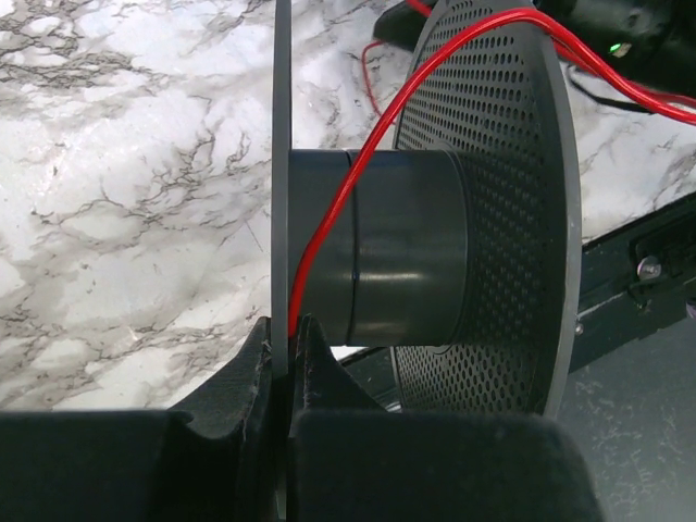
Depth check: which is nearer the camera, point column 336, row 253 or point column 150, row 103? Reply in plain English.
=> Pretty sure it's point column 336, row 253.
Depth check: which is nearer the camera, point column 191, row 141 or point column 501, row 33? Reply in plain English.
=> Pretty sure it's point column 501, row 33.
How distant is point column 501, row 33 from point column 150, row 103? Reply in plain English.
=> Approximately 0.290 m.
